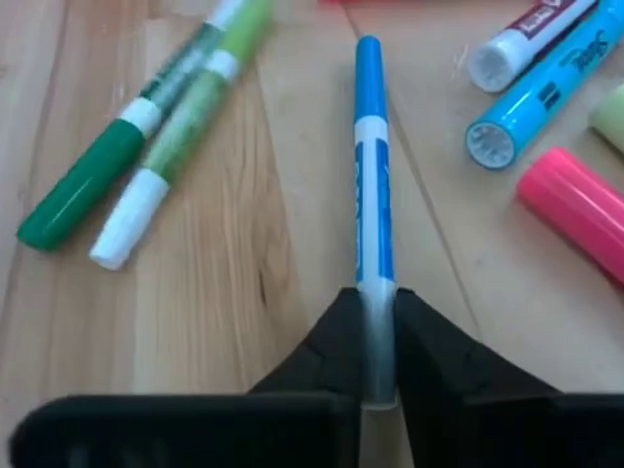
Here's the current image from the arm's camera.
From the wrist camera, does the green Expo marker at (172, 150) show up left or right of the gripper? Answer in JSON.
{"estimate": "left"}
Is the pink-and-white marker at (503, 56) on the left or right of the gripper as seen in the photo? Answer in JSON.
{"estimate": "right"}
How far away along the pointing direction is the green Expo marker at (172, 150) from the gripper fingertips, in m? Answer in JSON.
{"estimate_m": 0.028}
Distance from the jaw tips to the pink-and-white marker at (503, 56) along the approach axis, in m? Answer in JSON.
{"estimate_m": 0.054}
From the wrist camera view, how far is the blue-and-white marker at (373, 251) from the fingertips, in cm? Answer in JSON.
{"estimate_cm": 1.8}
